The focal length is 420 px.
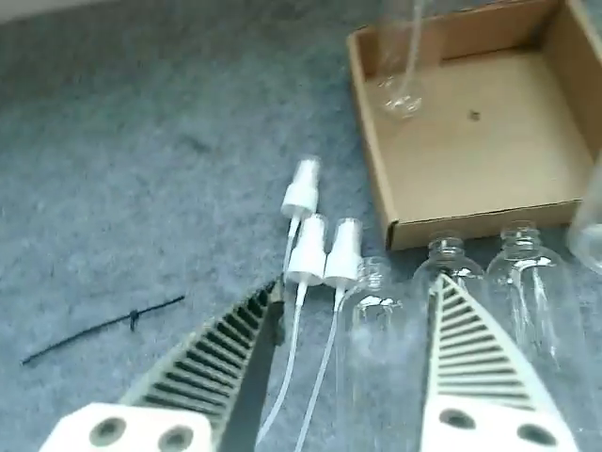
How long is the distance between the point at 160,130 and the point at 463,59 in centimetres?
24.0

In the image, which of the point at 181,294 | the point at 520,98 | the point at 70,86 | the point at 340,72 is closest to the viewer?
the point at 181,294

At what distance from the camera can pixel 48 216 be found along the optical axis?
0.32m

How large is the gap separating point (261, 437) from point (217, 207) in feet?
0.49

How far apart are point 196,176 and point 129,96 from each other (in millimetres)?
106

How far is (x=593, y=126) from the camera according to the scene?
0.921 feet

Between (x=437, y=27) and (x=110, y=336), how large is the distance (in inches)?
11.88

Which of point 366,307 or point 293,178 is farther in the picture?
point 293,178

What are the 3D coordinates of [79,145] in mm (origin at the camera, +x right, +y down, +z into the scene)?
(-179, -64, 345)

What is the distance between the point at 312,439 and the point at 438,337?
165 millimetres

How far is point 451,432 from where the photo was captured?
0.07 m

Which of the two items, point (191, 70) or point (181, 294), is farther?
point (191, 70)

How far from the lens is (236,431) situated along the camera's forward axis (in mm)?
86

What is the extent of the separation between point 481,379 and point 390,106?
0.855 ft

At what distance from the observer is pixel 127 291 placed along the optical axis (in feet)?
0.94

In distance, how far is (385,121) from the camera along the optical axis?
0.31m

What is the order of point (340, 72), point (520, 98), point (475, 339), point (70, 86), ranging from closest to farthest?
1. point (475, 339)
2. point (520, 98)
3. point (340, 72)
4. point (70, 86)

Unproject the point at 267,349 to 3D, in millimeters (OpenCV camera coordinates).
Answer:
(-9, 34, 115)

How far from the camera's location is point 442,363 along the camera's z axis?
91 mm

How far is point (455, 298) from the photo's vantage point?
110 millimetres

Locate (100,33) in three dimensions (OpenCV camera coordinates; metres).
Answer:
(-0.186, -0.177, 0.394)

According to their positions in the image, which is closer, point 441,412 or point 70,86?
point 441,412

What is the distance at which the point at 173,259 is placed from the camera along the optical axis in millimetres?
291
